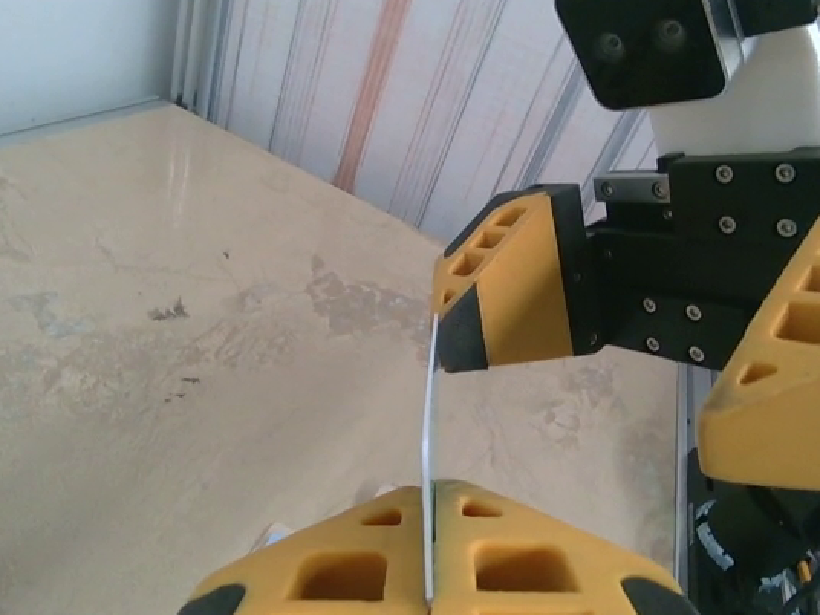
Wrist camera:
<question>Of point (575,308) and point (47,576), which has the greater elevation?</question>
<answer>point (575,308)</answer>
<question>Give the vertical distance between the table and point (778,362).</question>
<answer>roughly 29.0 centimeters</answer>
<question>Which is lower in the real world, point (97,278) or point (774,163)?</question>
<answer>point (97,278)</answer>
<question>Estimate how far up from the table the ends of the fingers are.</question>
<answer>roughly 26.0 centimeters</answer>
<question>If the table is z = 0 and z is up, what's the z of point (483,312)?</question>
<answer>roughly 24.2 centimeters</answer>
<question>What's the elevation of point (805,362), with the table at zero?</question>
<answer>roughly 29.2 centimeters</answer>
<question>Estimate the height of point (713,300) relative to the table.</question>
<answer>roughly 26.4 centimeters</answer>
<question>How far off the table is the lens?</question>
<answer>roughly 33.7 centimeters</answer>
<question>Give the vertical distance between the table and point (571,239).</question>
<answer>roughly 25.7 centimeters</answer>
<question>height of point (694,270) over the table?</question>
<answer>roughly 26.9 centimeters</answer>
